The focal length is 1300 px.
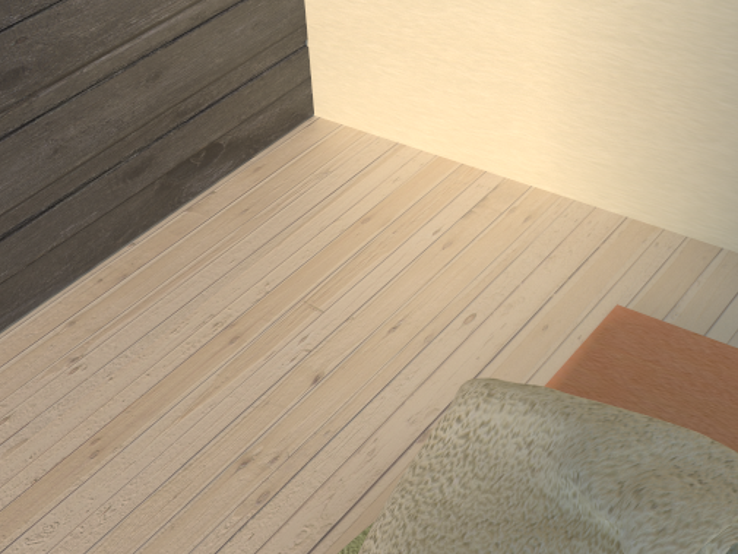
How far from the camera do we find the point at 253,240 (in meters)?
1.79

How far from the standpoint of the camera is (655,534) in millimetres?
1057

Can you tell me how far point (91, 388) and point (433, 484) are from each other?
0.55 meters

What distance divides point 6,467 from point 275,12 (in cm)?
79

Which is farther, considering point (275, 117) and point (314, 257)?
point (275, 117)

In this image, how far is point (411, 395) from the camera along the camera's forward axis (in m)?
1.52

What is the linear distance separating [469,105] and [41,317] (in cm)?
67

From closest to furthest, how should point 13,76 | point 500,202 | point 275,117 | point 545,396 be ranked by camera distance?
point 545,396 < point 13,76 < point 500,202 < point 275,117

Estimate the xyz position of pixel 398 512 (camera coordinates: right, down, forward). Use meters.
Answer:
(0.03, 0.21, 1.16)

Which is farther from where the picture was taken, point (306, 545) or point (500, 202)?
point (500, 202)

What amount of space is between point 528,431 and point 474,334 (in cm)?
40

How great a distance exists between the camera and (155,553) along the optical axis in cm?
134

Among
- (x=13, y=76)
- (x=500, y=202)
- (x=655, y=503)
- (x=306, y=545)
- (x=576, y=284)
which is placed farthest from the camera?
(x=500, y=202)

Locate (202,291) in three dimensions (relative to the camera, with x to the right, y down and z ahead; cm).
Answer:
(-22, 2, 170)

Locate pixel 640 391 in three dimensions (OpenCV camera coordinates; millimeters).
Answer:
(314, 132, 1500)

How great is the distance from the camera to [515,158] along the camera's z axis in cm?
186

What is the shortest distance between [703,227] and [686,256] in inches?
1.9

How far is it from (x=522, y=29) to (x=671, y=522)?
86 cm

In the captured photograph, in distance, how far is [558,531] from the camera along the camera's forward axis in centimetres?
113

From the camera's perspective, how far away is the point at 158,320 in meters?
1.66

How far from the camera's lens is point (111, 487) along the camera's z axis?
1423 mm

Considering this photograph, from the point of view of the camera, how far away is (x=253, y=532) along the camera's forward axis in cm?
136

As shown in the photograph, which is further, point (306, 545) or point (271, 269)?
point (271, 269)
